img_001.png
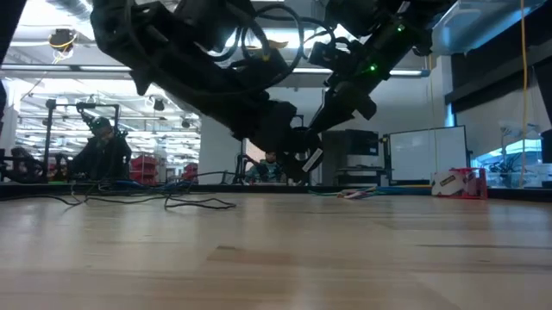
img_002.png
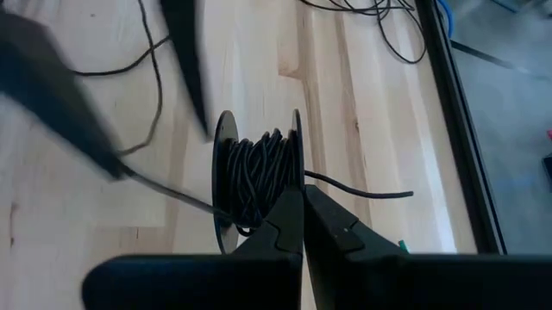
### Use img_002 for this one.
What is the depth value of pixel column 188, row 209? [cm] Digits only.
19.3

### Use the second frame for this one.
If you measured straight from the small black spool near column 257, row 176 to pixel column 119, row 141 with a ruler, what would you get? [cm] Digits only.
11.8

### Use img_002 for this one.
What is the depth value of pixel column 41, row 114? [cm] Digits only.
9.2

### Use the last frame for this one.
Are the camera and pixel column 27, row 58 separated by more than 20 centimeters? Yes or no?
no

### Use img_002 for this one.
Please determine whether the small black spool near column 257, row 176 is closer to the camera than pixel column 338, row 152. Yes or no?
yes

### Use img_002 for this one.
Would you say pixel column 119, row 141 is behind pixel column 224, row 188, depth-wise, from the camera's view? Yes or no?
yes

